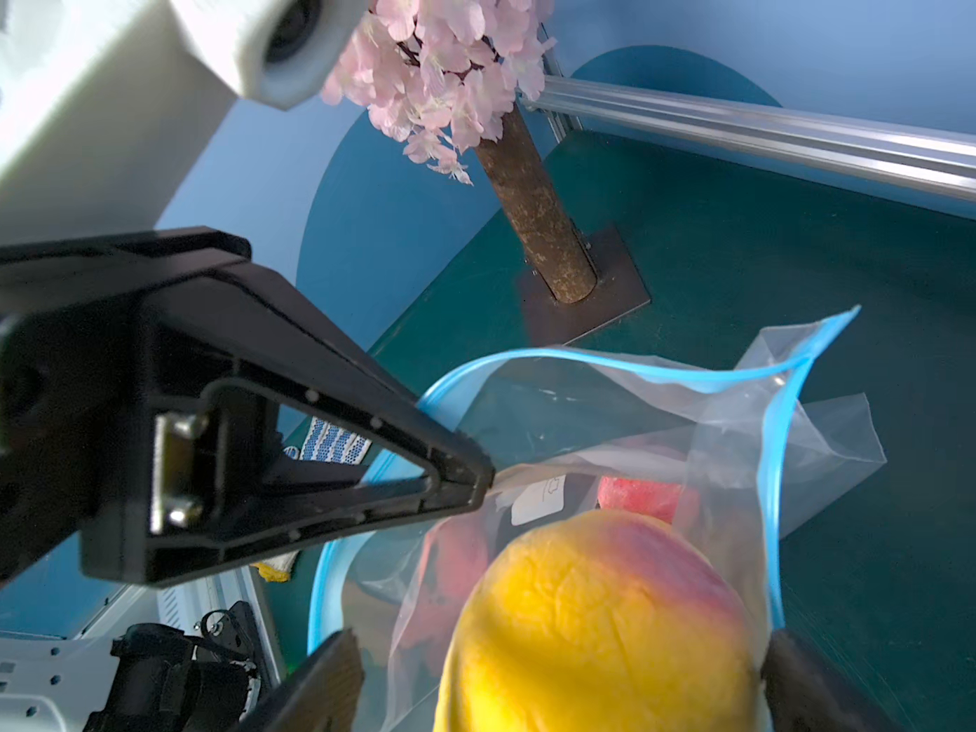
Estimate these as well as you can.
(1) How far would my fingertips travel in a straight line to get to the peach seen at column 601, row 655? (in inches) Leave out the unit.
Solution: 0.5
